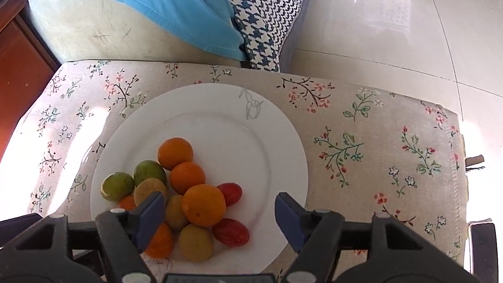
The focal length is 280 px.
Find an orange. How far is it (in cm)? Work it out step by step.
Position in the image: (204, 207)
Endpoints: (182, 210), (224, 200)
Size in the image = sqrt((224 - 182)**2 + (210 - 200)**2) = 43 px
True size ~ 3.2 cm
Depth = focal length * true size / size in the image = 280 * 3.2 / 43 = 20.8 cm
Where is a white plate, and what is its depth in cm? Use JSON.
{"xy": [244, 141], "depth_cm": 25.3}
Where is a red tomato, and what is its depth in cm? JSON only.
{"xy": [231, 233], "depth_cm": 19.7}
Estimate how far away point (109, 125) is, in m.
0.316
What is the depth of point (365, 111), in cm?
24.3
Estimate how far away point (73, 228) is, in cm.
7.8
